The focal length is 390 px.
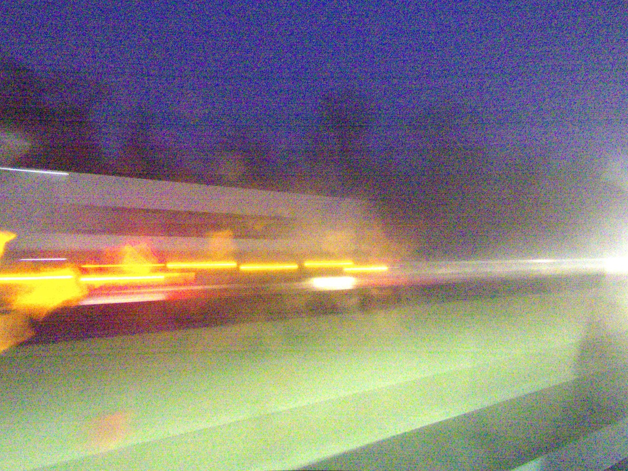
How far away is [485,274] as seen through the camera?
6.91 meters

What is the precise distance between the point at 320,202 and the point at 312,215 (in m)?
0.72

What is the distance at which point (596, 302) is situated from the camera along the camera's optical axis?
510cm

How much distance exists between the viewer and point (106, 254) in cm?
1303

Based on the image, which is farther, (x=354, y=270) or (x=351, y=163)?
(x=351, y=163)

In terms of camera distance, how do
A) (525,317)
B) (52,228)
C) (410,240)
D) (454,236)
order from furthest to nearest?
(454,236)
(410,240)
(52,228)
(525,317)

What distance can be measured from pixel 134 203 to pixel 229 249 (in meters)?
3.79

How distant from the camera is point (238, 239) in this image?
15.4 meters

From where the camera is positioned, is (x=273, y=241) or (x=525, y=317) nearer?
(x=525, y=317)

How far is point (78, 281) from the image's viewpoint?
41.4 feet

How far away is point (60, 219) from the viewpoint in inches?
491

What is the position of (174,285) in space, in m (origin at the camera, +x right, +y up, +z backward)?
(-5.10, -1.76, -14.08)

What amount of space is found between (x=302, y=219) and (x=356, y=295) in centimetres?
1150

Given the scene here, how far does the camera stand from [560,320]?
4691 mm

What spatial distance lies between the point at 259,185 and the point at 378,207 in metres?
6.34

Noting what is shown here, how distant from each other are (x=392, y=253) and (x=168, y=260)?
10.4m

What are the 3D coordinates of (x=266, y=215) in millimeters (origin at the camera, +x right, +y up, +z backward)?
(-1978, 788, -16085)

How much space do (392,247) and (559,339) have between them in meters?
14.5

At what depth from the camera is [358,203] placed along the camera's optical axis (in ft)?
61.1

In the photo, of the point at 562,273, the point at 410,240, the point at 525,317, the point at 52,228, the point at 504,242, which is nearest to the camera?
the point at 525,317

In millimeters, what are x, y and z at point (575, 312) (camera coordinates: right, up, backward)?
(3292, -935, -4853)

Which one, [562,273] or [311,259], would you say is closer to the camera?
[562,273]

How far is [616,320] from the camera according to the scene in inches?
210
